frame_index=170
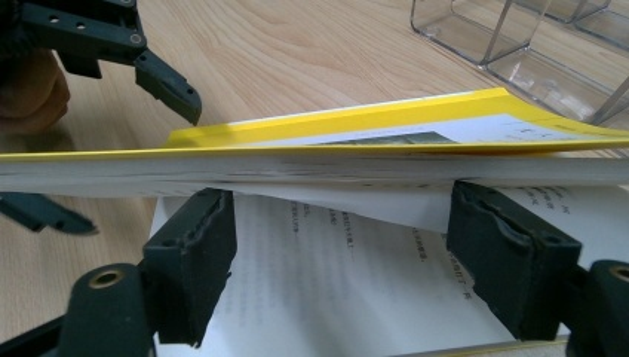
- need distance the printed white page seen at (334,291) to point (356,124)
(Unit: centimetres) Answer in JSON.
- {"value_cm": 10.7}
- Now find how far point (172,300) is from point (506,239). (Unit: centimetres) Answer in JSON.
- {"value_cm": 7.3}
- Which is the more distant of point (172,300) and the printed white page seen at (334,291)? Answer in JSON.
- {"value": "printed white page seen at (334,291)"}
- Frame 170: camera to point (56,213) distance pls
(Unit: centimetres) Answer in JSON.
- {"value_cm": 13.6}
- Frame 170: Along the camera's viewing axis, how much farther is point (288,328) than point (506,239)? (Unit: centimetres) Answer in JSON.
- {"value_cm": 7.5}
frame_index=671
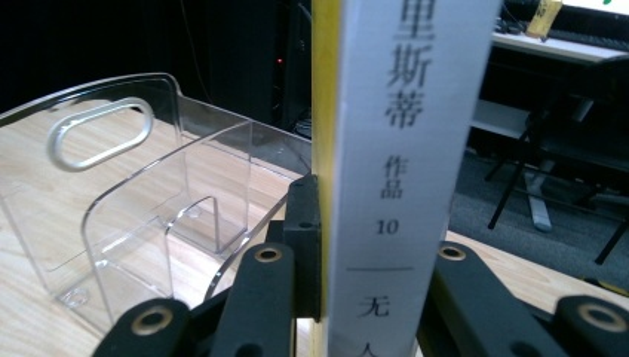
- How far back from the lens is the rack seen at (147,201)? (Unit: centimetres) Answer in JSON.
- {"value_cm": 20.4}
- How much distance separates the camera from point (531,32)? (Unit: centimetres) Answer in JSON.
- {"value_cm": 122.0}
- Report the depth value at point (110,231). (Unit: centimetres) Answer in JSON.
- {"value_cm": 18.5}
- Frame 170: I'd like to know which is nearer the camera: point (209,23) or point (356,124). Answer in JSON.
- {"value": "point (356,124)"}
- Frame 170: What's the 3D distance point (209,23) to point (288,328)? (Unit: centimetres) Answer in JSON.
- {"value_cm": 29.9}
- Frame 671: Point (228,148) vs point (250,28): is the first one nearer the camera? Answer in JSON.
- {"value": true}
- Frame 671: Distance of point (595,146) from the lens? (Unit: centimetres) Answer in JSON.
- {"value_cm": 126.5}
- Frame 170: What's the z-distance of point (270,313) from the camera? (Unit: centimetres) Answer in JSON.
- {"value_cm": 15.1}
